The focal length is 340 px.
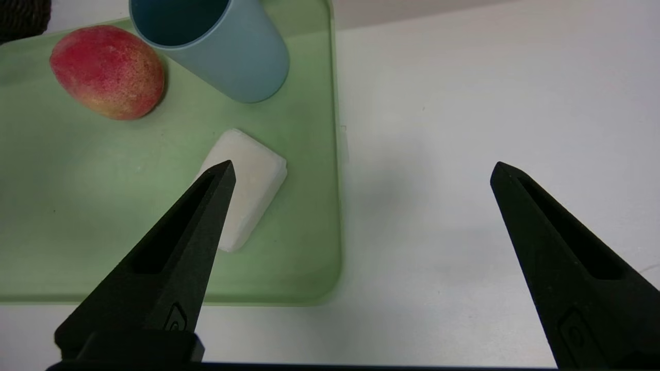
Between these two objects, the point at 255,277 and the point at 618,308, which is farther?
the point at 255,277

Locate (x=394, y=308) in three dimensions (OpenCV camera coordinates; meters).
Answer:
(0.046, 0.090, 0.249)

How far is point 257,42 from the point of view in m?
0.224

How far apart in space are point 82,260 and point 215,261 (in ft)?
0.456

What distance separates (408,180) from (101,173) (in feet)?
0.940

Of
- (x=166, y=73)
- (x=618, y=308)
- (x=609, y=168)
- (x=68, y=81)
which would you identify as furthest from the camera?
(x=166, y=73)

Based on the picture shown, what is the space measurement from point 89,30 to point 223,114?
11.5 cm

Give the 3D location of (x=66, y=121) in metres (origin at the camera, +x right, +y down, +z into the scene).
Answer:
(-0.270, -0.067, 0.336)

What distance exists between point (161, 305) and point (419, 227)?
0.211m

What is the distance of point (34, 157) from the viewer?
1.111 ft

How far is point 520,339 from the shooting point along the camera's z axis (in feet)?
0.748

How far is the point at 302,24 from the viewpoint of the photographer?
295mm

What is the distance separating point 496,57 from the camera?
0.257m

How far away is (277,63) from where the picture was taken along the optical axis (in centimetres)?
26.1

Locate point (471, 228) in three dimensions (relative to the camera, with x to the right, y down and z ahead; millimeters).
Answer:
(101, 30, 245)

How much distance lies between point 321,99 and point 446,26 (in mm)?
117

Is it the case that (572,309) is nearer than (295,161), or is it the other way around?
(572,309)

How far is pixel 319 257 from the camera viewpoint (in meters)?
0.264

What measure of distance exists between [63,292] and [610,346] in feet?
1.311

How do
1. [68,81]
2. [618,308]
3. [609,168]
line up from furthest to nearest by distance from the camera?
[68,81] → [609,168] → [618,308]

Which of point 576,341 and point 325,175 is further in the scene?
point 325,175

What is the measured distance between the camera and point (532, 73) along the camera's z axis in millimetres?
250

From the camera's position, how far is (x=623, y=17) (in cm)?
24.2
